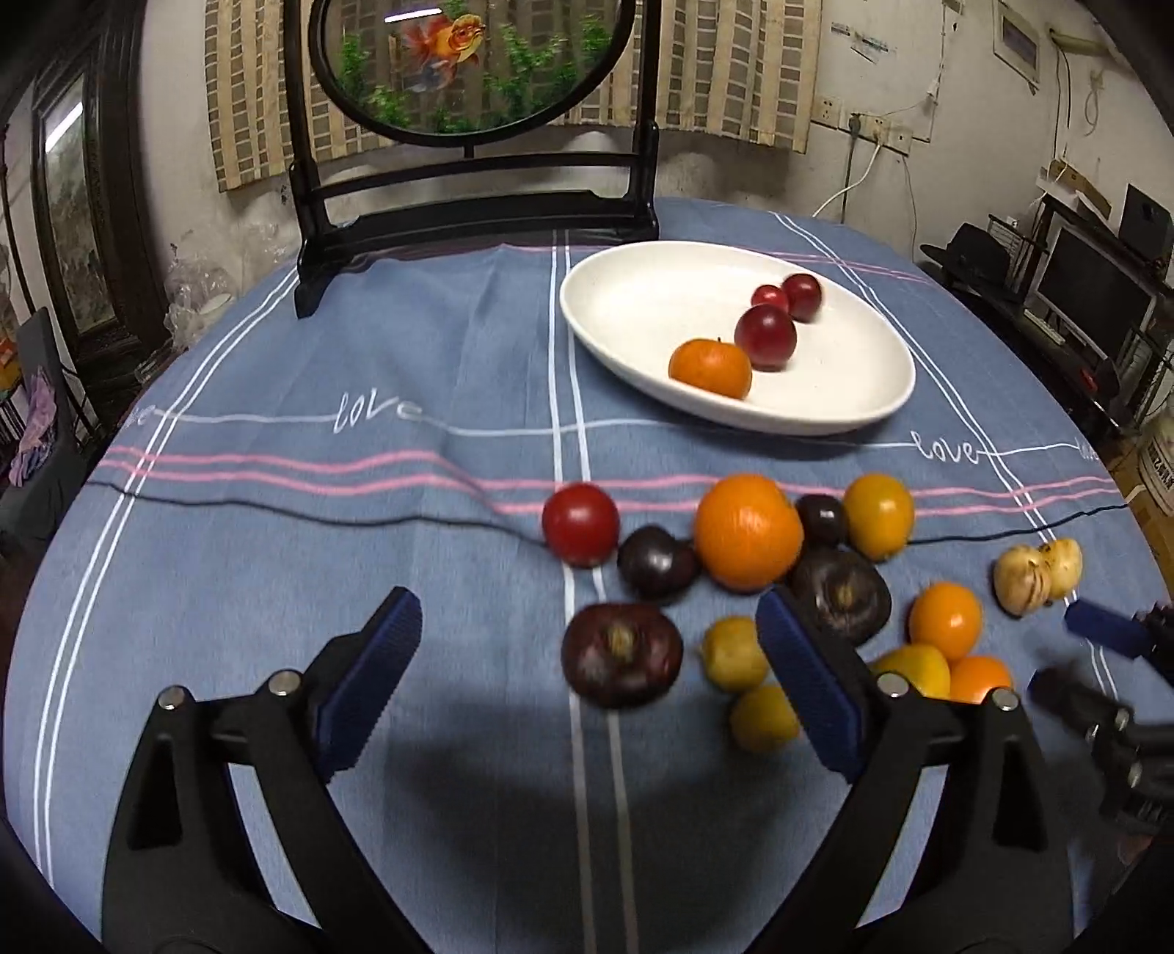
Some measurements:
If you numbered the small yellow fruit at [764, 720] and the red tomato at [580, 518] from left to right, which would get number 1: the red tomato at [580, 518] or the small yellow fruit at [764, 720]?
Answer:
the red tomato
In a mirrored copy of this image, which would be further right, the small yellow fruit at [764, 720] or the red tomato at [580, 518]?
Answer:
the red tomato
